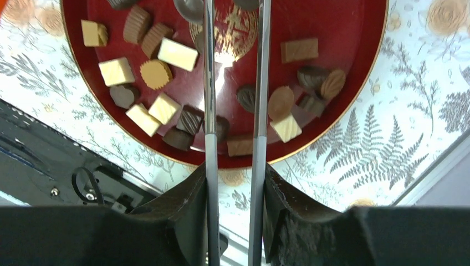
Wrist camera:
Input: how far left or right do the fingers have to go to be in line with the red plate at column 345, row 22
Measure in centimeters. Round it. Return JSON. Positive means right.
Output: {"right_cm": 11}
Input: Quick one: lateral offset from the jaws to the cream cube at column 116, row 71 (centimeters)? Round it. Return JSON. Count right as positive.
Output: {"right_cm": -12}
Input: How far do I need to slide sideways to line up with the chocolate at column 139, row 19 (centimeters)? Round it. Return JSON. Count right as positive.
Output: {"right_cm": -9}
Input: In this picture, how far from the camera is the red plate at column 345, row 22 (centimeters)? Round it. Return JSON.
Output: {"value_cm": 24}
